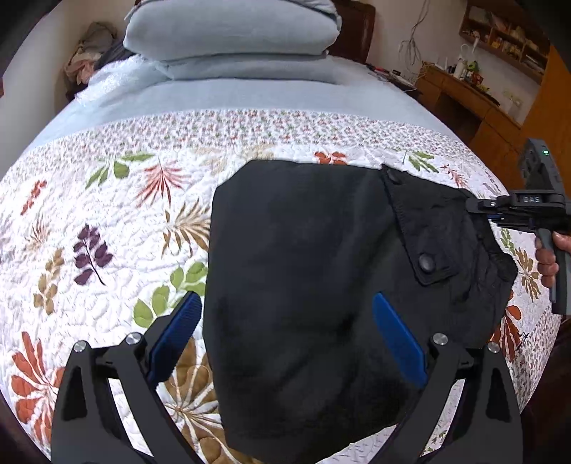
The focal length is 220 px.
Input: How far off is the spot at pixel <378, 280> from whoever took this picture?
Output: 14.6 cm
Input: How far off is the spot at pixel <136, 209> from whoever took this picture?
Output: 23.3 cm
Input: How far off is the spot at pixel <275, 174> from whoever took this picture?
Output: 18.9 cm
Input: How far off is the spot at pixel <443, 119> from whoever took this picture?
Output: 151.6 cm
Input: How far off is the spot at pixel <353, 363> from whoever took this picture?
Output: 11.5 cm
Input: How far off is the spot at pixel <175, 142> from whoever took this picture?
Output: 33.4 cm
